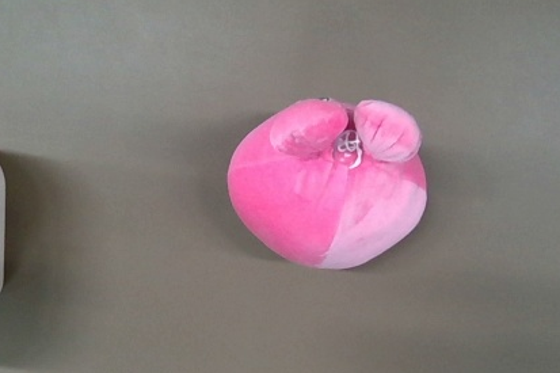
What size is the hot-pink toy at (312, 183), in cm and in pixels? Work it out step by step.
True size ~ 17.9 cm
Opposite edges: (228, 183), (425, 183)
Size in pixels = 425 - 228 = 197 px
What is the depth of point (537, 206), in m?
0.556
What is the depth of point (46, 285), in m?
0.609
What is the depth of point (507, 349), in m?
0.583
